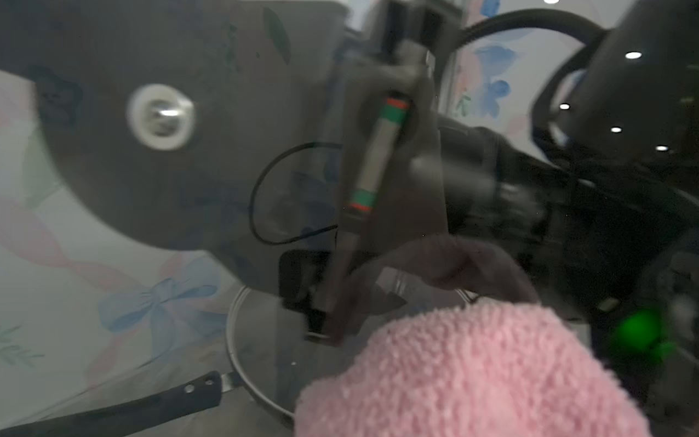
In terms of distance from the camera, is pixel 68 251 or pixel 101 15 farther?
pixel 68 251

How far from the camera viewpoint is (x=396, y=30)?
0.302 ft

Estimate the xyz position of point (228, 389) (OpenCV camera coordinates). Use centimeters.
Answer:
(-12.1, 16.1, 37.5)

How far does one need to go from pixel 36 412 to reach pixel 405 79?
57.1 cm

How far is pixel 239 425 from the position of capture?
16.59 inches

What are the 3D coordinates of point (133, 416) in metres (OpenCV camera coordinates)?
(-0.182, 0.158, 0.322)

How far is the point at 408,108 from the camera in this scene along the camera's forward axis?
9.0 cm

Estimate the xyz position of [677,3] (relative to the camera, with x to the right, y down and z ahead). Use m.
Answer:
(0.082, -0.050, 0.088)

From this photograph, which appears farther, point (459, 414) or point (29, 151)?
point (29, 151)

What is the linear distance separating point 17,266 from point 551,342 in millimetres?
500

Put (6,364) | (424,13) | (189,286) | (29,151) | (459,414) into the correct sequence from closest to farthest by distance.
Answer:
(459,414) → (424,13) → (29,151) → (6,364) → (189,286)

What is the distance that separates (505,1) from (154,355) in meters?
0.738

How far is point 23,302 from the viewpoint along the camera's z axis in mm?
407

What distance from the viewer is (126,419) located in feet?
1.043

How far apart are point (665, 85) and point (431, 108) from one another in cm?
6.0

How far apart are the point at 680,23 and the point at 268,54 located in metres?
0.102

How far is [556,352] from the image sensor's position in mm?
59

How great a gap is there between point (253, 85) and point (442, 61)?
5.0 centimetres

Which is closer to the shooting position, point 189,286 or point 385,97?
point 385,97

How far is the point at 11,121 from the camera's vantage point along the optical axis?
357 mm

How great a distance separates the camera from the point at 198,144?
4.34 inches

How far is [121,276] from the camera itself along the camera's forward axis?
46.2 cm

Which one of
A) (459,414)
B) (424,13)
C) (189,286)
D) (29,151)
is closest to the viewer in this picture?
(459,414)
